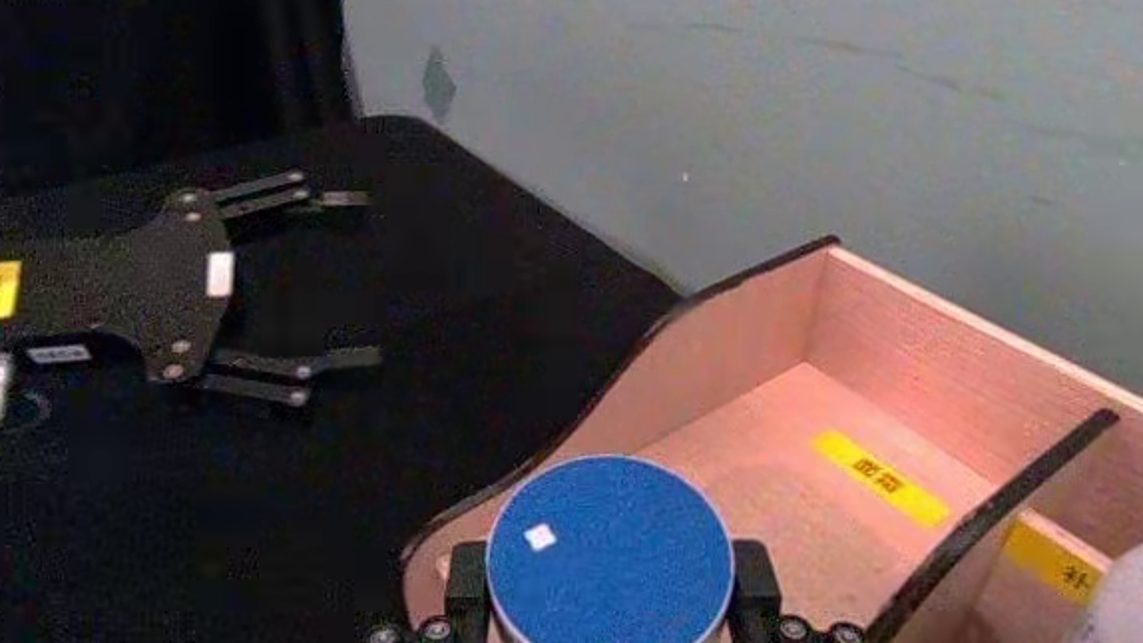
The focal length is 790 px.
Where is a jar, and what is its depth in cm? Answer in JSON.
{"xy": [606, 564], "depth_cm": 14.6}
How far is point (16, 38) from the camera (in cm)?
71.6
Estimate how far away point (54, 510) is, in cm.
37.3
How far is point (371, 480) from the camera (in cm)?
38.6
